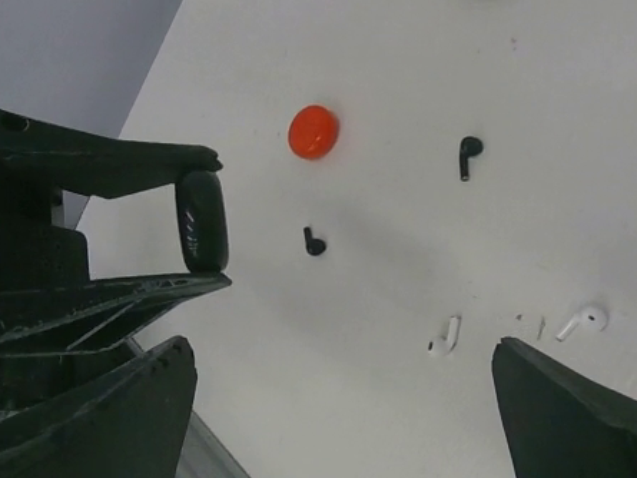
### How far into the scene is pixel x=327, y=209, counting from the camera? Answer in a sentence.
I'd say 19.4 in.

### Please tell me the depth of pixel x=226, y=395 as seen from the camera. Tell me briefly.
Around 20.1 in.

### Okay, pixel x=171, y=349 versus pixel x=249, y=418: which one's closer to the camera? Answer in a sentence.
Pixel x=171, y=349 is closest.

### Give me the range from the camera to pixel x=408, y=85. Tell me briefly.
18.5 in from the camera.

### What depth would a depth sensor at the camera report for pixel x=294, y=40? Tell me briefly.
Estimated at 22.8 in.

